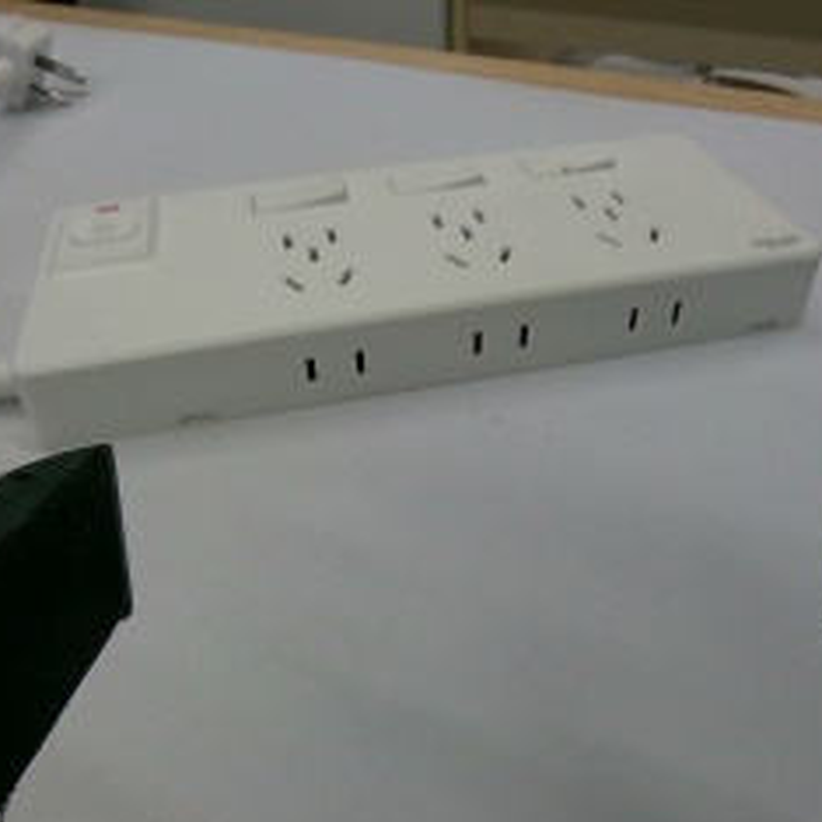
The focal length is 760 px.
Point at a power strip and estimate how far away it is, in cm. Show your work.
Pixel: (424, 271)
Edges: (23, 332), (780, 214)
Apparent span = √((780 - 23)² + (332 - 214)²) = 766 px
Actual span ≈ 21.1 cm
Depth = focal length · actual span / apparent span = 760 · 21.1 / 766 = 20.9 cm
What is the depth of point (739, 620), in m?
0.149
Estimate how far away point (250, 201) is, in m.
0.236
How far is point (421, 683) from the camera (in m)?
0.141
